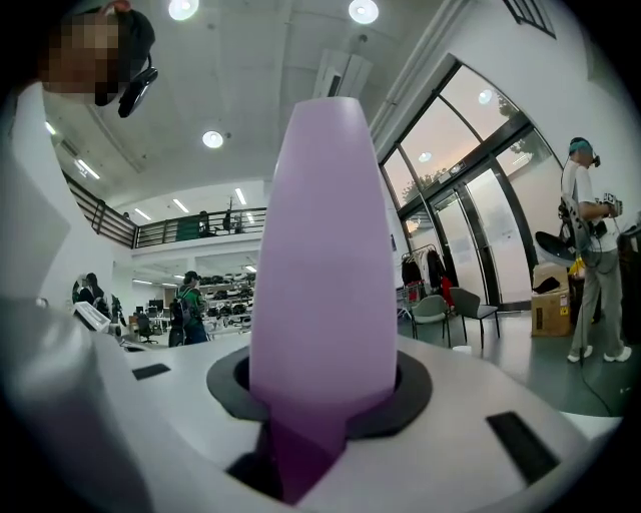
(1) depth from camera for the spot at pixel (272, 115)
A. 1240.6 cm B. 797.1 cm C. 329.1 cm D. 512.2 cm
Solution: C
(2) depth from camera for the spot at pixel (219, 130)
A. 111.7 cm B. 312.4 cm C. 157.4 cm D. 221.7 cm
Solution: B
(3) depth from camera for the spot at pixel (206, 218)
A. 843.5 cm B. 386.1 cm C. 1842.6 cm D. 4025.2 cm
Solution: B
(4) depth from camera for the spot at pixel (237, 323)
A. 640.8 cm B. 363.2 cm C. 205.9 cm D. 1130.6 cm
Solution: B
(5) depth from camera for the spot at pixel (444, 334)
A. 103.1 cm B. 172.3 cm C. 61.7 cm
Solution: B
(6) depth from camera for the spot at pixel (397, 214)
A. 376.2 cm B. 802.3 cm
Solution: A
